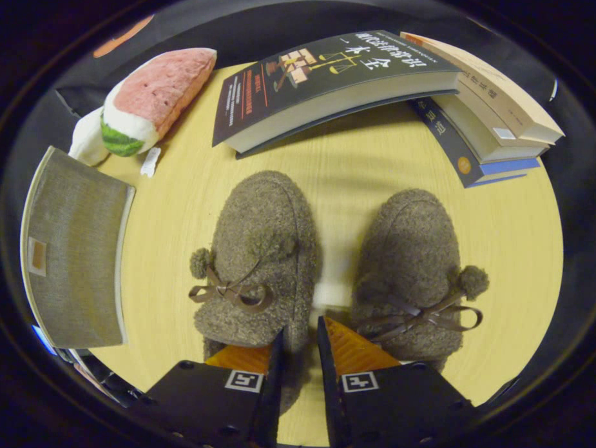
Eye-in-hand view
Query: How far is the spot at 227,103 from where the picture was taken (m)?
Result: about 0.192 m
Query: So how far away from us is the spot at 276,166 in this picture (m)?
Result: about 0.208 m
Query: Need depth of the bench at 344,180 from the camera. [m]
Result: about 0.192 m
